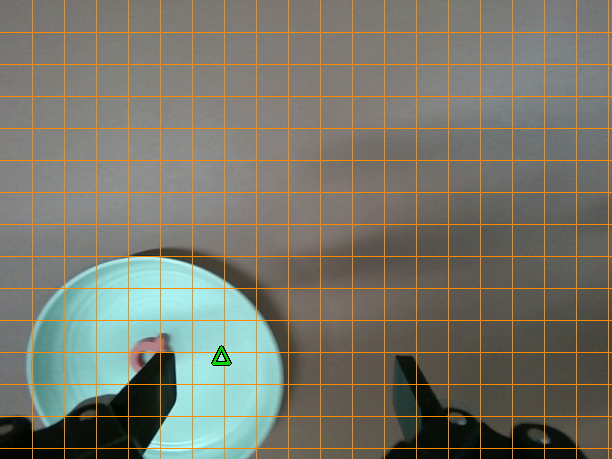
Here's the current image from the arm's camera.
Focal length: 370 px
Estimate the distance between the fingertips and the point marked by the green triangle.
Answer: Roughly 16.3 centimeters.
